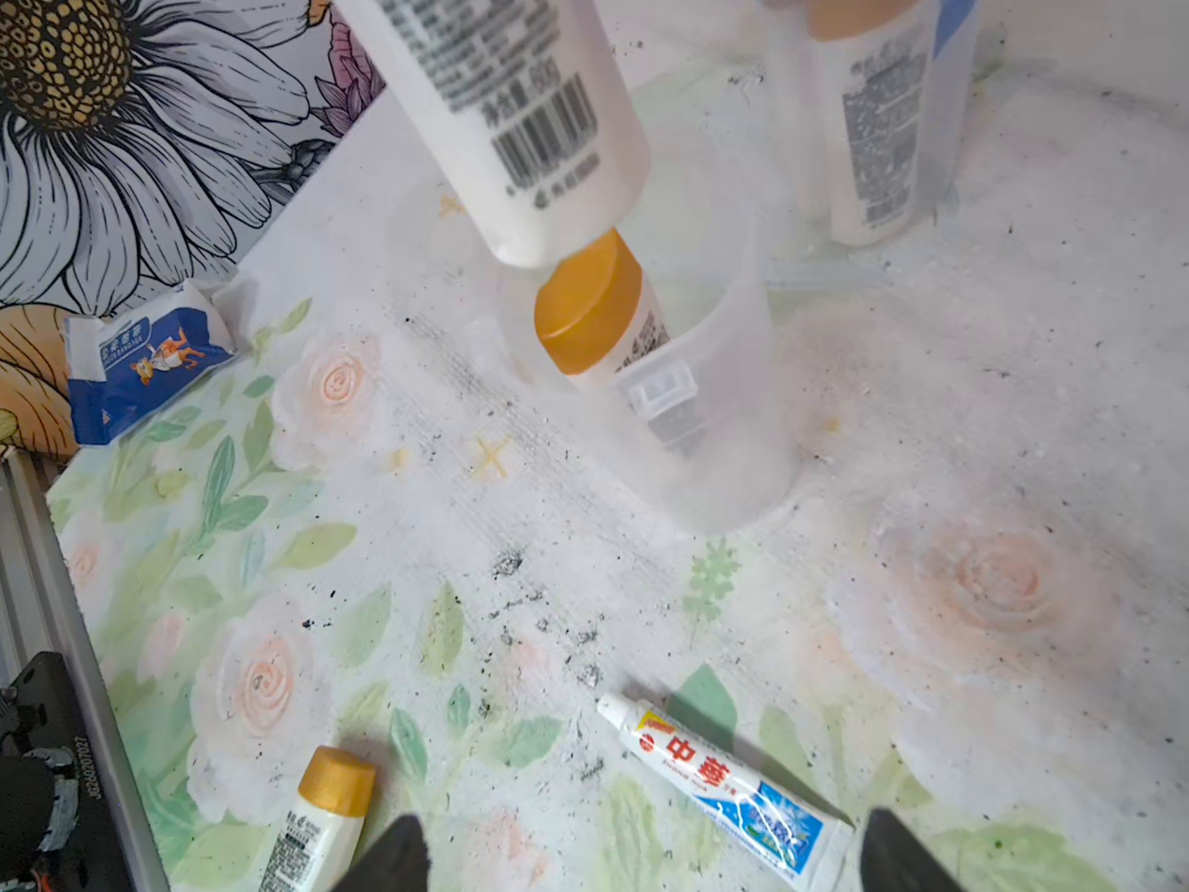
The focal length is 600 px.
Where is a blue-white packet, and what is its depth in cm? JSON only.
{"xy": [141, 354], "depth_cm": 41.5}
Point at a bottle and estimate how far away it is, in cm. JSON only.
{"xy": [473, 20], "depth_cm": 9.2}
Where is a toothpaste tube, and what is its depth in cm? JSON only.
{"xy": [794, 837], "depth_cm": 21.6}
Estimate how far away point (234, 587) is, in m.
0.36
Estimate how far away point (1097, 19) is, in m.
0.28
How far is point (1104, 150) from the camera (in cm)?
26.1
